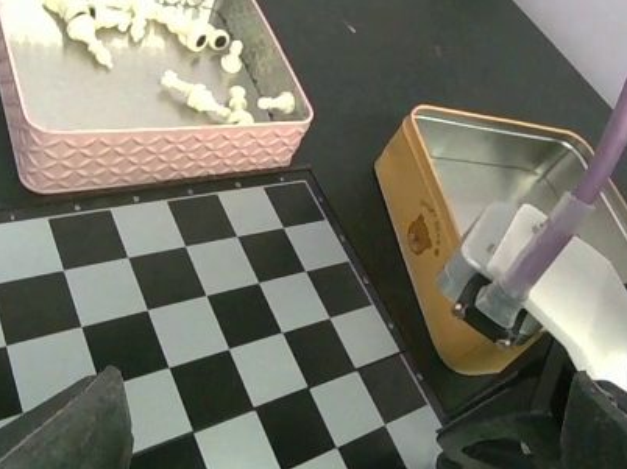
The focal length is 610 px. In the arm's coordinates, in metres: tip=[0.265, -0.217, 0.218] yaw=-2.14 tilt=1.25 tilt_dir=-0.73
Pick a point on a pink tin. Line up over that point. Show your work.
Pink tin: at (156, 158)
Spot straight below the gripper: below the picture
Gap right in the picture ≈ -0.040 m
Gap up in the picture ≈ 0.217 m
Picture right, in the arm's axes = (cos(yaw), sin(yaw)) = (cos(-2.14), sin(-2.14)) = (-0.539, -0.842)
Picture up, in the arm's axes = (-sin(yaw), cos(yaw)) = (0.842, -0.539)
Move = gap right * picture right + gap up * picture up = -0.040 * (-0.539, -0.842) + 0.217 * (0.842, -0.539) = (0.204, -0.083) m
Target = tip + move = (0.265, -0.217) + (0.204, -0.083) = (0.469, -0.300) m
Length of the move = sqrt(0.204^2 + (-0.083)^2) = 0.220 m
Lined up to begin with (within 0.02 m)? 0.220 >= 0.02, so no
